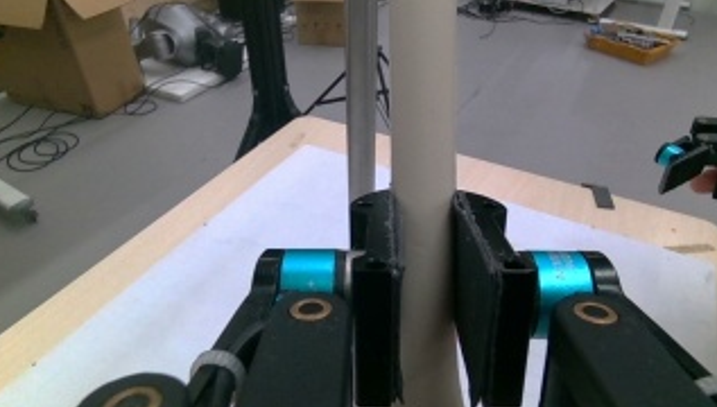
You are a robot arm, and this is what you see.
### Distance, the spot at pixel x=191, y=344 to the spot at pixel x=299, y=127 (cm)? Tell me briefly.
Somewhere around 40.9 cm.

### How much farther off is the spot at pixel x=299, y=127 than the spot at pixel x=351, y=39 (cm)? Tell me briefly.
By about 47.6 cm.

### From where the camera stands, is the spot at pixel x=202, y=286 or the spot at pixel x=557, y=64 closer? Answer in a sentence.
The spot at pixel x=202, y=286 is closest.

### How far away does the spot at pixel x=566, y=84 sit from the point where this was shot (cm)? Tell me briefly.
Roughly 240.4 cm.

### I'd like to know the distance between the spot at pixel x=557, y=64 and the spot at pixel x=202, y=286. Use cm. Tell me briefly.
Straight line: 258.4 cm.

### Identify the one closer to the camera: the spot at pixel x=191, y=344 or the spot at pixel x=711, y=204. Tell me briefly.
the spot at pixel x=191, y=344

### Between the spot at pixel x=351, y=39 and the spot at pixel x=566, y=84, what's the distance (cm)? Answer in a sentence.
I get 242.1 cm.

